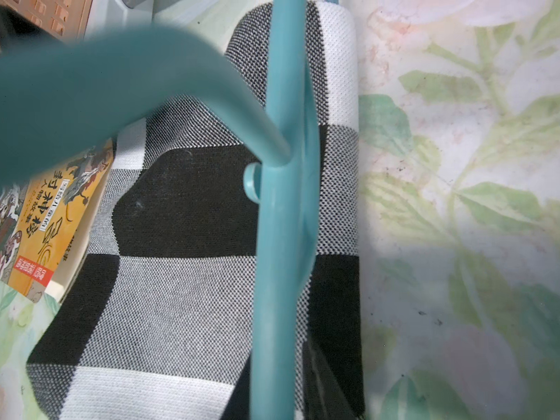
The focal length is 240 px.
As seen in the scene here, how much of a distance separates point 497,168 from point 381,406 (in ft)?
0.443

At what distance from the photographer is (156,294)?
5.76 inches

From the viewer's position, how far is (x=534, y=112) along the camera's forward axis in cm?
12.8

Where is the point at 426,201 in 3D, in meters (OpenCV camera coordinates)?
(0.085, -0.005, 0.137)

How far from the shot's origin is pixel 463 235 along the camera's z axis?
0.128 m

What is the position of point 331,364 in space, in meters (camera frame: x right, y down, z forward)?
(0.025, 0.070, 0.112)

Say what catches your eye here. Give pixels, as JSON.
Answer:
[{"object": "teal hanger", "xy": [276, 254]}]

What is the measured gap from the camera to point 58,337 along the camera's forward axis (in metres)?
0.145

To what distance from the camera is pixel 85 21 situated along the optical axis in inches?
13.10

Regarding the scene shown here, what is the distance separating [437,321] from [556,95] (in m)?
0.127

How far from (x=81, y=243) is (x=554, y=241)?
0.334 m

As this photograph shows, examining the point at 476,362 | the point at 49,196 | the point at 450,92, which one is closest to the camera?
the point at 476,362

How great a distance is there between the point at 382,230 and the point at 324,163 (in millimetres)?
52

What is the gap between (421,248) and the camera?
13.3 cm

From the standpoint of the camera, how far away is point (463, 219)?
12.9 cm

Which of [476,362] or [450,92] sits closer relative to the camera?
[476,362]

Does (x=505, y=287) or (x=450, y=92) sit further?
(x=450, y=92)

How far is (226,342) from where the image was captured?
12.5 cm
